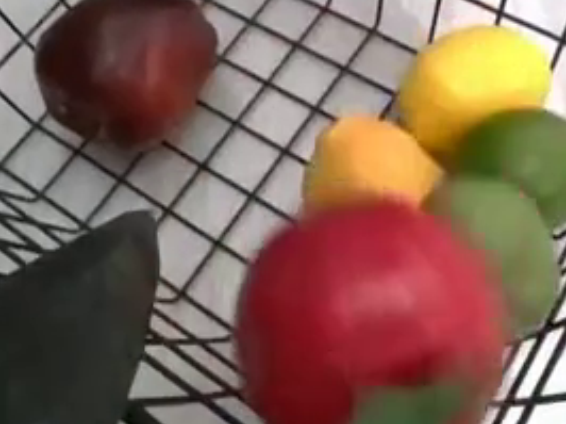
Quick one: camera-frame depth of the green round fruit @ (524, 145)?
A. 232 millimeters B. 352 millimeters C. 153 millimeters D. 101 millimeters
A
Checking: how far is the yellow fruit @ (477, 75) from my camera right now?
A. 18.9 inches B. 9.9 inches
B
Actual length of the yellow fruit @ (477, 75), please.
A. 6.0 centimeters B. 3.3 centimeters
A
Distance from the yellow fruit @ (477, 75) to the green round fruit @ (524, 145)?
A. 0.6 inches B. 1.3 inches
B
